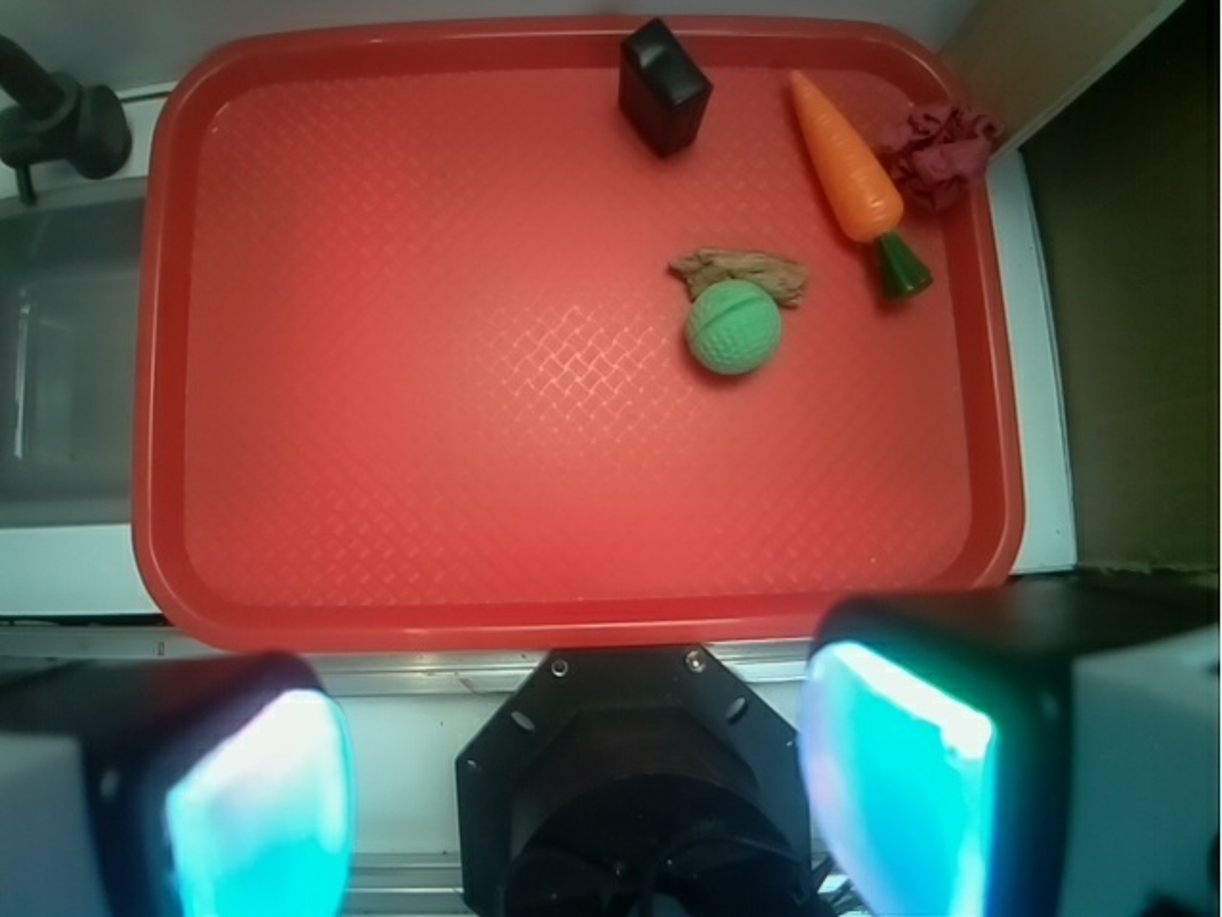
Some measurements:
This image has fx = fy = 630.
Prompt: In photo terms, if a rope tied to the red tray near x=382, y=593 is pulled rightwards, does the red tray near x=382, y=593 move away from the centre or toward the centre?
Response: toward the centre

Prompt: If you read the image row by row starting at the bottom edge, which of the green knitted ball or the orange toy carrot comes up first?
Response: the green knitted ball

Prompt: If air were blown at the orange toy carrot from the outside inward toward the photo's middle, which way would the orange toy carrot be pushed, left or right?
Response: left

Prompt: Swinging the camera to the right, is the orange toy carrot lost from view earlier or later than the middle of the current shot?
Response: later

